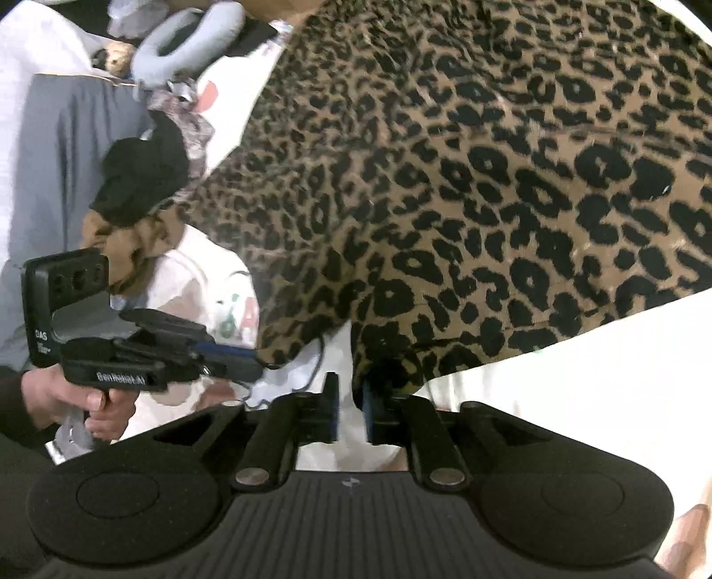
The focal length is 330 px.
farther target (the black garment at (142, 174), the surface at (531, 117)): black garment at (142, 174)
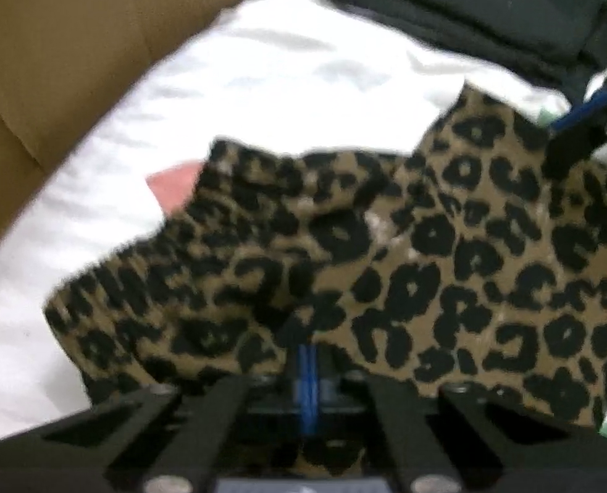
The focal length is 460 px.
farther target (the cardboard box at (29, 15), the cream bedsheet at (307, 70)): cream bedsheet
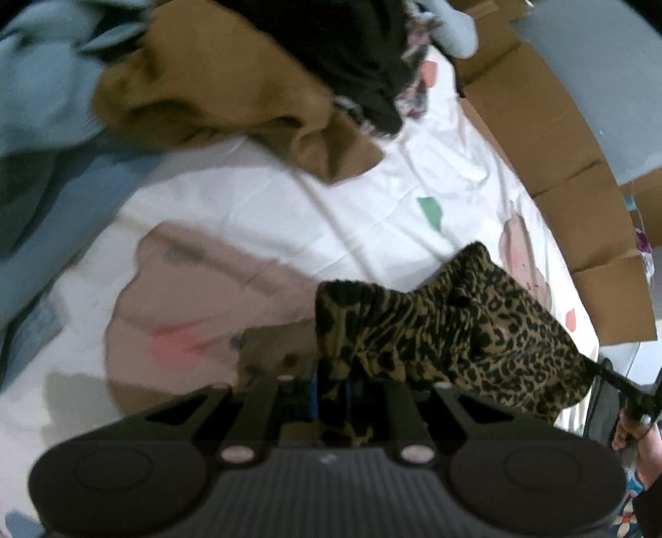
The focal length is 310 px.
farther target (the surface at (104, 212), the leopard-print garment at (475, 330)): leopard-print garment at (475, 330)
